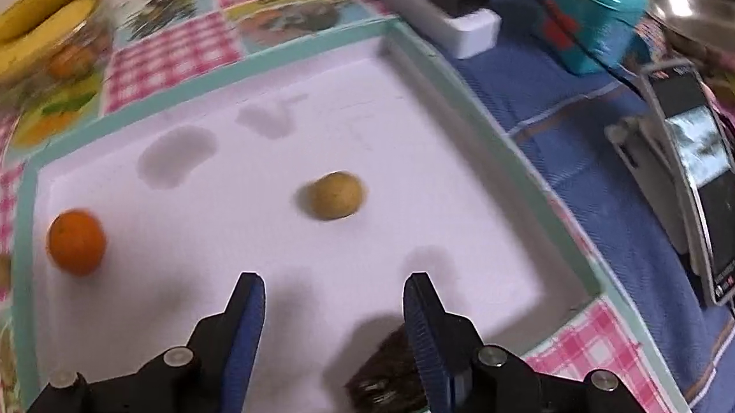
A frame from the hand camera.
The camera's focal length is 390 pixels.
gripper opening for the brownish round fruit located at (x=333, y=196): 3.0 cm
distance camera to the brownish round fruit located at (x=333, y=196): 19.9 cm
foreground pick, the tray vs the dark fruit located at (x=387, y=373): The dark fruit
